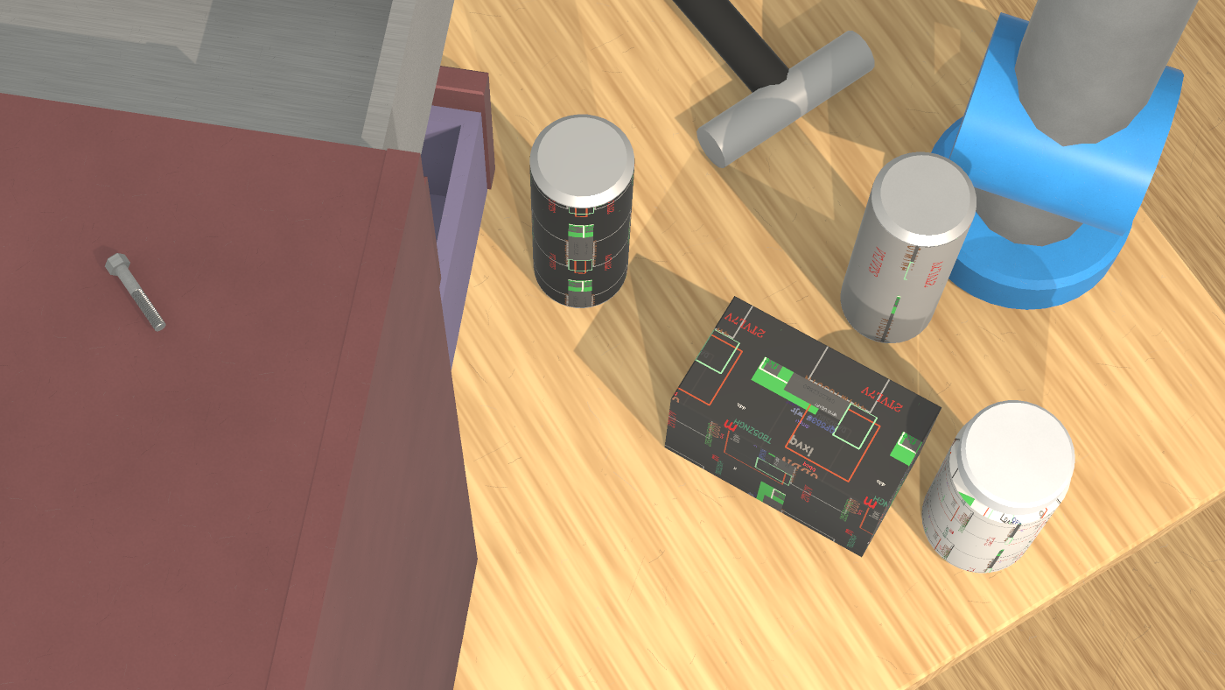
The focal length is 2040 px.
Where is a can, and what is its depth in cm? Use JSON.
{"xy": [581, 209], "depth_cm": 102.0}
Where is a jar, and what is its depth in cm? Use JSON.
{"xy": [997, 486], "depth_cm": 98.5}
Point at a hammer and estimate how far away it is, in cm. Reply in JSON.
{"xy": [767, 79], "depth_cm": 117.0}
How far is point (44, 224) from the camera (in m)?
0.646
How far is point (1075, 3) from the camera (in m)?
0.943
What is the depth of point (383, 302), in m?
0.638
